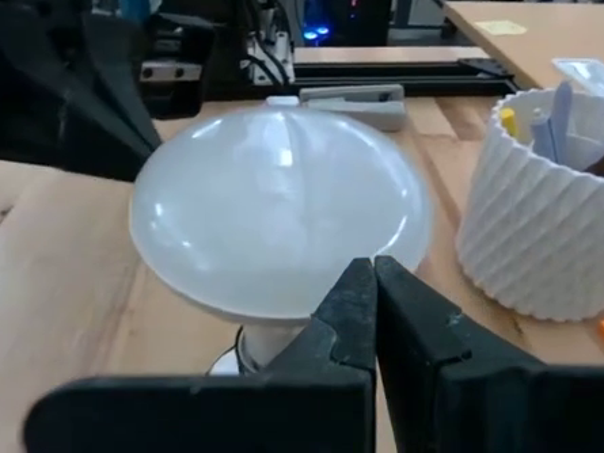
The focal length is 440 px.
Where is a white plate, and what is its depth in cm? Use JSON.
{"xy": [281, 193], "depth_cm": 13.6}
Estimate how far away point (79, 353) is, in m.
0.27
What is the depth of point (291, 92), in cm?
53.8
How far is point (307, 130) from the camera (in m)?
0.15
